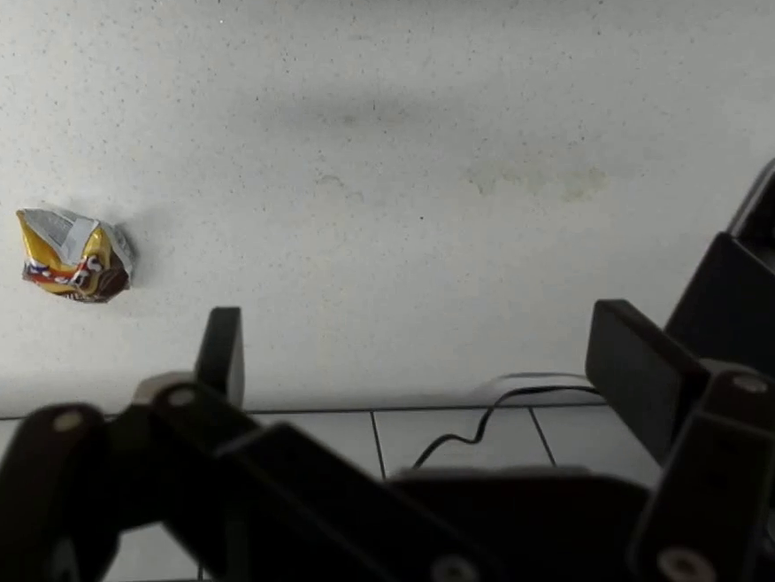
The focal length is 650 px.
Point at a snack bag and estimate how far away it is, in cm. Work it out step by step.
Location: (81, 261)
Edges: (24, 242), (131, 271)
Span in the image = sqrt((131 - 24)**2 + (271 - 242)**2) = 111 px
Actual span ~ 9.9 cm
Distance = focal length * actual span / span in the image = 650 * 9.9 / 111 = 58.0 cm
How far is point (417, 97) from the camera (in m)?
0.543
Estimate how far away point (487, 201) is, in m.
0.618
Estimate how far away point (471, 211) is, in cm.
62.4
